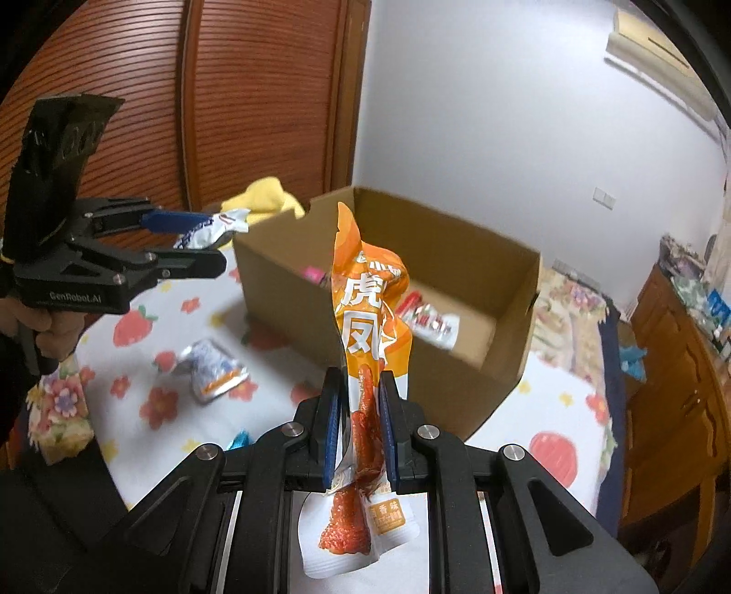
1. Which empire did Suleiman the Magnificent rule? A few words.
The Ottoman Empire
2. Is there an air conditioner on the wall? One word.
Yes
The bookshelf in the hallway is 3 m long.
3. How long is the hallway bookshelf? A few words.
3 m
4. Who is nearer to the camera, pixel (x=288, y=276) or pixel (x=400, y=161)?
Pixel (x=288, y=276).
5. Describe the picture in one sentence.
A gripper holds an orange and white snack packet in front of an open cardboard box on a table with a fruit and flower patterned cover, while another hand-held gripper reaches in from the left.
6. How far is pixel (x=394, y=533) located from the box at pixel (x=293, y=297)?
About 21.1 centimeters.
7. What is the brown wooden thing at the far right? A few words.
A wooden cabinet
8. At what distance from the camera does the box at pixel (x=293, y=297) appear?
About 25.7 centimeters.
